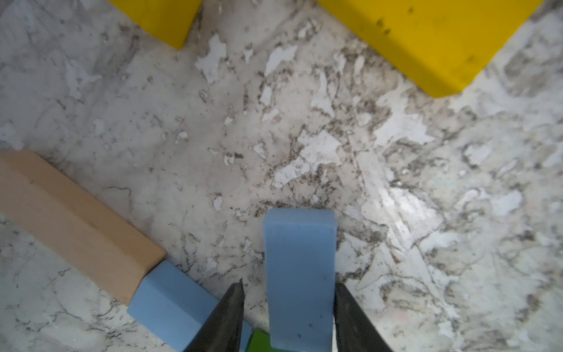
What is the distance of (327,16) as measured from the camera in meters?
0.072

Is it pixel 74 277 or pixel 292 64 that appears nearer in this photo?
pixel 292 64

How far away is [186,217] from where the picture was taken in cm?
10.3

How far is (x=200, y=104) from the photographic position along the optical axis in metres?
0.087

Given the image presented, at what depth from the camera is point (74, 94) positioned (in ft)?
0.315

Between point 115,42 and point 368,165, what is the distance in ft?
0.397

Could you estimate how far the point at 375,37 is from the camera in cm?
6.4

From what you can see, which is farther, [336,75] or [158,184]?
[158,184]

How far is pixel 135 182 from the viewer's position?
103 mm

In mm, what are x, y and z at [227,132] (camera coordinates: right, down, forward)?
(-25, -20, 88)

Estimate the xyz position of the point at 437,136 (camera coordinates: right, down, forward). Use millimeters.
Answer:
(59, -16, 75)

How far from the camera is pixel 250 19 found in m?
0.076

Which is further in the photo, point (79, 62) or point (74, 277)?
point (74, 277)

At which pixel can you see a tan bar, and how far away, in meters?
(76, 225), 0.097 meters

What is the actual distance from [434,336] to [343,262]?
57 millimetres

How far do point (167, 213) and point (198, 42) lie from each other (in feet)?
0.256

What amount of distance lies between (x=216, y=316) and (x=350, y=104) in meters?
0.090

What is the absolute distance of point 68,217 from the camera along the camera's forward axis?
96 millimetres
